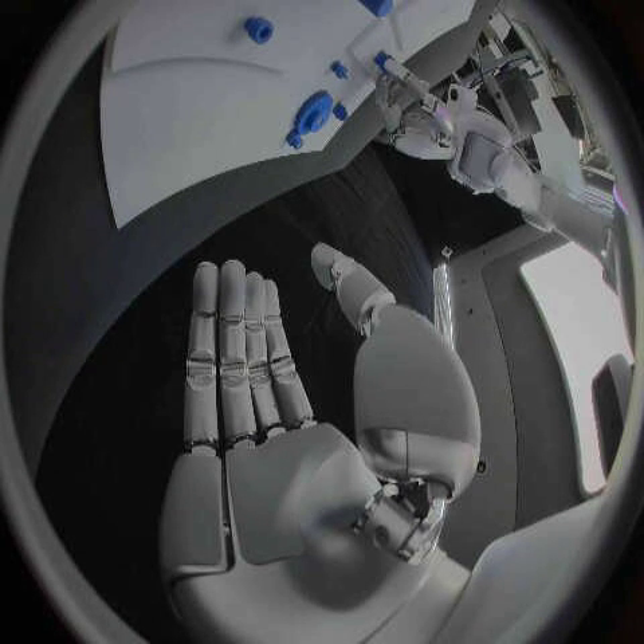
I want the one farther from the camera, point (278, 168) or point (250, 168). Tell me briefly. As for point (278, 168) and point (250, 168), the farther away is point (278, 168).
the depth at point (330, 133)? Tell me briefly. Point (330, 133) is at a depth of 294 millimeters.
At what distance from the camera does point (317, 307) appear? Tell me briefly. Point (317, 307) appears at a camera distance of 862 millimeters.
whether point (226, 164) is farther from the viewer than point (322, 118)
Yes or no? no
